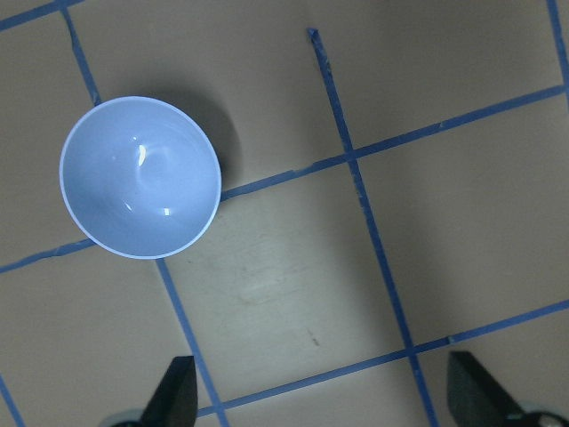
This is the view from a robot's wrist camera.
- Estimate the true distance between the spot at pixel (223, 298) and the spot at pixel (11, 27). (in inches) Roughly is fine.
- 14 in.
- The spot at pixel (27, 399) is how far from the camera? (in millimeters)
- 491 mm.
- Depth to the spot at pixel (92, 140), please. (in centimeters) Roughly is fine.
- 40 cm.
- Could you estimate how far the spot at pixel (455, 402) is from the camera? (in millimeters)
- 139 mm.
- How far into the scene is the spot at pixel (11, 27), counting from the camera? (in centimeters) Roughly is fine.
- 42 cm.
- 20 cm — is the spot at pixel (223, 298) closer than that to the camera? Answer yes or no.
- No.
